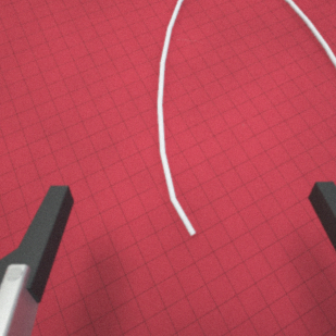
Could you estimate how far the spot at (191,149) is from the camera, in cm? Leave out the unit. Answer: 18.3
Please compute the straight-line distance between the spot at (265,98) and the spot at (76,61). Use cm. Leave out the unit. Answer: 14.3
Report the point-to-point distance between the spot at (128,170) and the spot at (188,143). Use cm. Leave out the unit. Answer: 4.4
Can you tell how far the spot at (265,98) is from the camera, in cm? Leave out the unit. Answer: 19.4
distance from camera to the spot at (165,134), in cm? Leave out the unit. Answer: 18.5
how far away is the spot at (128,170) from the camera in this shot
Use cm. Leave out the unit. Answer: 17.8
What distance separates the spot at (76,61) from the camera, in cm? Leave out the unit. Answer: 20.0
